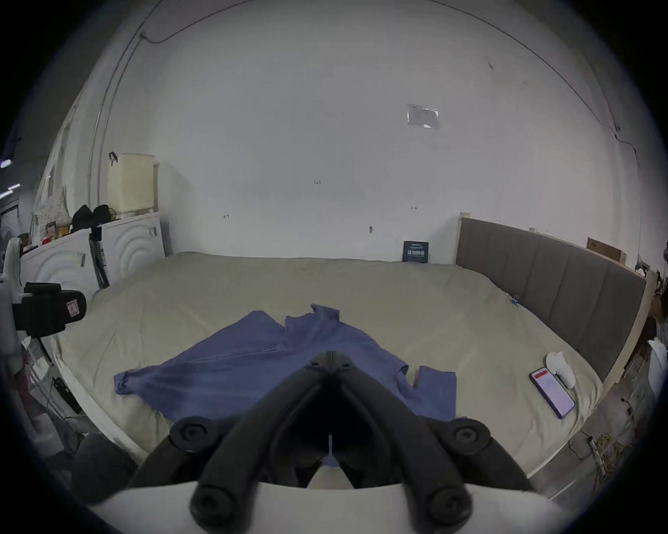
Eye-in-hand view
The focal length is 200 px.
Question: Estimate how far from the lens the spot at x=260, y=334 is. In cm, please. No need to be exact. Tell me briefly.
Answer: The depth is 45cm.

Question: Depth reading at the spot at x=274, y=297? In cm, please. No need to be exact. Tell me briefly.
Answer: The spot at x=274, y=297 sits about 67cm away.

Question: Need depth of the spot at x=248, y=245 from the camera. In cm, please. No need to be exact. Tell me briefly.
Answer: It's about 126cm away.

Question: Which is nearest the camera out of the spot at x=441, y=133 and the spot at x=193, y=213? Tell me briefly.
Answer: Should be the spot at x=441, y=133.

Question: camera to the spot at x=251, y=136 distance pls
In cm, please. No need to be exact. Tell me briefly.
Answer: The depth is 104cm.

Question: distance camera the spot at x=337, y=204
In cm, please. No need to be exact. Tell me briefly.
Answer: Depth: 116cm.

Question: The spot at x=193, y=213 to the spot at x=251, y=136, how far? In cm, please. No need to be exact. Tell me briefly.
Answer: 70cm or so.

